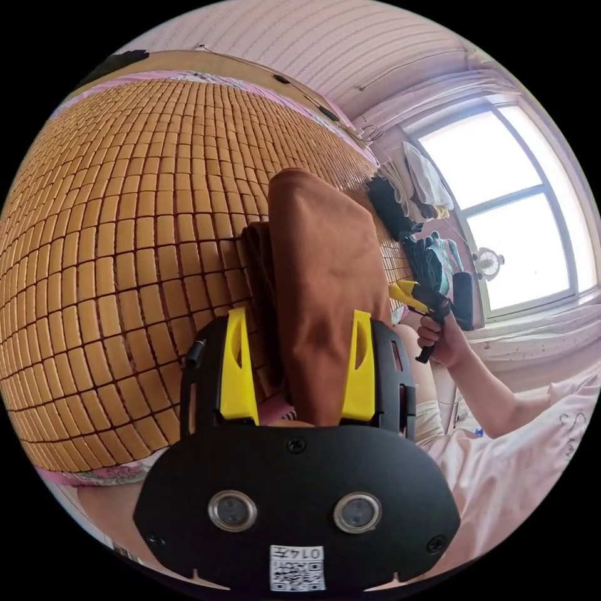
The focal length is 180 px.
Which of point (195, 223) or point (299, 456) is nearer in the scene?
point (299, 456)

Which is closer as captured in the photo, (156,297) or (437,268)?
(156,297)

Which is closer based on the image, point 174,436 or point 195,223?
point 174,436

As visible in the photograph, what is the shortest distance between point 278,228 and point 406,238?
2.816 feet

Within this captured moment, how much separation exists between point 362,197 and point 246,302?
25.48 inches

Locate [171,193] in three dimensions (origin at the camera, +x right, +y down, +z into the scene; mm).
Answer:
(-187, -161, 177)

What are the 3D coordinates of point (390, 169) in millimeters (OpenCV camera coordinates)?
(368, -577, 549)

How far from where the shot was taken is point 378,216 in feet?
2.139

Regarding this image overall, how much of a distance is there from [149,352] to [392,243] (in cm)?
83.1

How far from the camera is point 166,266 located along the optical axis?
0.555ft

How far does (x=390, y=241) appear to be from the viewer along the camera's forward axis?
2.173 ft

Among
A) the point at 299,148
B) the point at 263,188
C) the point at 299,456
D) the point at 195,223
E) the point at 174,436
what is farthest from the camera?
the point at 299,148

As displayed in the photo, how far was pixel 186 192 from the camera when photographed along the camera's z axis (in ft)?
0.632

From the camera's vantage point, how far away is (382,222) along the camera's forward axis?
665 millimetres

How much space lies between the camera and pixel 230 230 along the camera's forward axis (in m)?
0.232

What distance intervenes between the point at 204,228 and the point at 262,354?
0.191m

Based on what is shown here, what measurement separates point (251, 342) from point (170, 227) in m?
0.187

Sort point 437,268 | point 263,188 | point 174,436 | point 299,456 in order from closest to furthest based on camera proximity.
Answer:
point 299,456
point 174,436
point 263,188
point 437,268

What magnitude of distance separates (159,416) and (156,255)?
18.4 centimetres

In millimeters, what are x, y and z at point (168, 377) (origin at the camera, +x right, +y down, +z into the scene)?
(-146, 76, 150)

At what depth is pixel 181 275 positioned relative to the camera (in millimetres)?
181

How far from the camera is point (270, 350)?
0.232 m

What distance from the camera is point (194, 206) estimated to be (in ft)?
0.655
